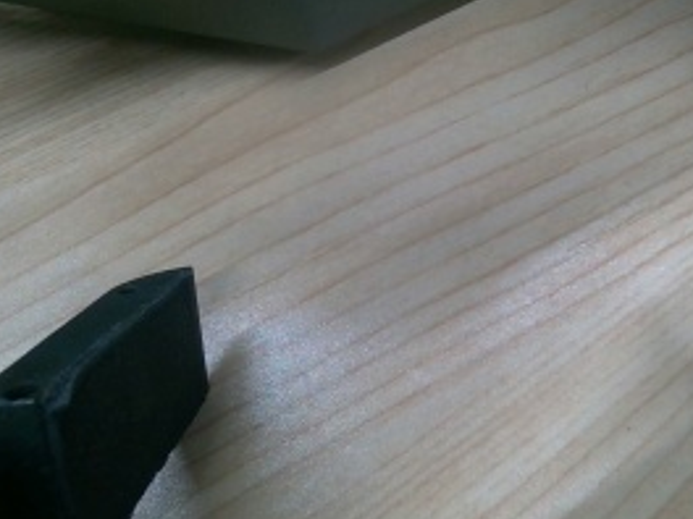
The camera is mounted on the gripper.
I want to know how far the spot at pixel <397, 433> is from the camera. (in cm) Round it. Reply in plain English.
Looks like 9 cm.
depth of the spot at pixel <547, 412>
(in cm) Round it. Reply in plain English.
Maybe 9 cm.
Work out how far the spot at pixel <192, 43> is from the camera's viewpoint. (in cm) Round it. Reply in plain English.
Approximately 14 cm.
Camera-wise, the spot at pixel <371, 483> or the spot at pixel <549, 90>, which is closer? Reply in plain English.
The spot at pixel <371, 483> is closer.
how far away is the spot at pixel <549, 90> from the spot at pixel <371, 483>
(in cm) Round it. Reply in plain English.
~9 cm
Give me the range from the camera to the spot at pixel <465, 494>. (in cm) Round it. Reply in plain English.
8 cm, roughly.
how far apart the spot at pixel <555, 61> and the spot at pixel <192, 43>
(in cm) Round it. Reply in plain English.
8 cm
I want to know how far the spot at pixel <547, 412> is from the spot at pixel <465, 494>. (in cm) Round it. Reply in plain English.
Close to 2 cm.
